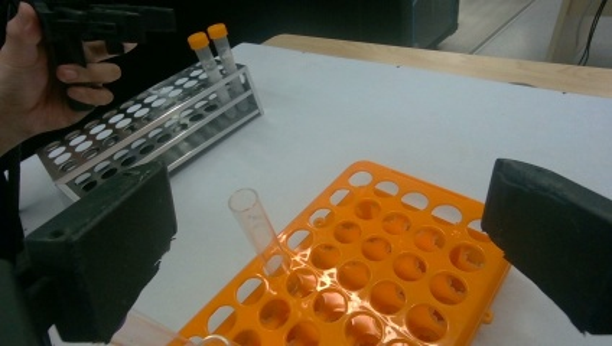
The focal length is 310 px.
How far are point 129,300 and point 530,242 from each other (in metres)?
0.091

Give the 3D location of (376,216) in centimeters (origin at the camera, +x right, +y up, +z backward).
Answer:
(4.7, -2.9, -20.9)

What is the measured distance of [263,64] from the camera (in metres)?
0.585

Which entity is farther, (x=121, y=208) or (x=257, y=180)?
(x=257, y=180)

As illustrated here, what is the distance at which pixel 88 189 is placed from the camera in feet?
1.094

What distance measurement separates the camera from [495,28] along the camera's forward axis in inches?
78.44

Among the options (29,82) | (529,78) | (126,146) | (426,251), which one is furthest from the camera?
(529,78)

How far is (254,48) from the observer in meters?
0.661

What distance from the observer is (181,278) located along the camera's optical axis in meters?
0.269

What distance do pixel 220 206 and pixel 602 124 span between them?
1.215ft

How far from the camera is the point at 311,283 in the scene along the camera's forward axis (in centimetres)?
18.6

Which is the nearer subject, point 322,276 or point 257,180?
point 322,276

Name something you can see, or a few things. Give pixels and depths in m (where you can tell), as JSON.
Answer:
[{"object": "orange plastic rack", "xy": [390, 260], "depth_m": 0.184}, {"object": "uncapped clear tube", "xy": [254, 219]}]

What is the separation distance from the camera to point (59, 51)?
0.296m

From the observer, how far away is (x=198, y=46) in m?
0.353

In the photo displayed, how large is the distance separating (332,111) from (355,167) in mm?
177

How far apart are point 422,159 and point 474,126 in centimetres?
7.2

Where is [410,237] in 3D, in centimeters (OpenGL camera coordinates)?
(6.4, -4.0, -19.2)
